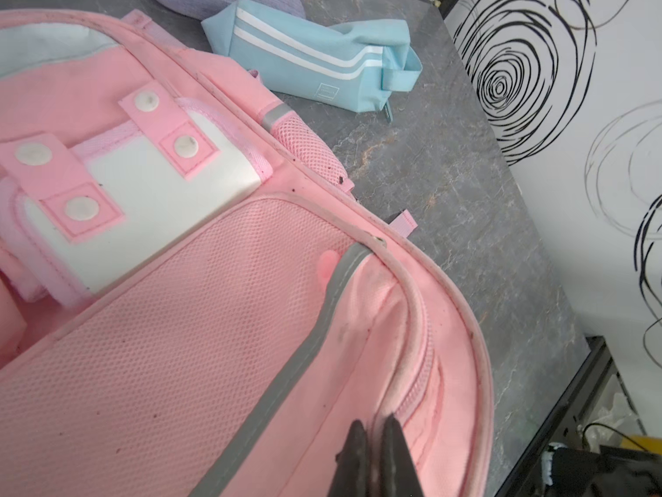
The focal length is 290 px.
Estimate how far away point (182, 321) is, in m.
0.15
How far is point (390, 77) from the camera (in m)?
0.37
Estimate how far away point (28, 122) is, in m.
0.16
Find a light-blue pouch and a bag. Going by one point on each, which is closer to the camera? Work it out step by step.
Light-blue pouch: at (344, 65), depth ≈ 30.6 cm
Bag: at (213, 313), depth ≈ 15.7 cm
Depths: 15.7 < 30.6
Answer: bag
